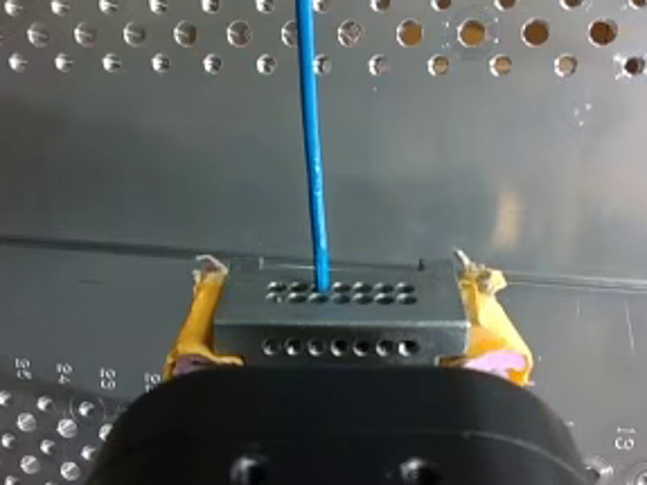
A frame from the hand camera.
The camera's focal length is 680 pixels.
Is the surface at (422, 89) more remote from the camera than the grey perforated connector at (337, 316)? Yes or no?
yes
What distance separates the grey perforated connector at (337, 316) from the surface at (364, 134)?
about 13.5 cm
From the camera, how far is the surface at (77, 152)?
about 27.0 cm
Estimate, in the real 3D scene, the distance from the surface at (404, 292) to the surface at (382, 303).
about 0.6 cm
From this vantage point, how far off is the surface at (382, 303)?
about 11.6 cm
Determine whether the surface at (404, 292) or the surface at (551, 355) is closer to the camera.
the surface at (404, 292)
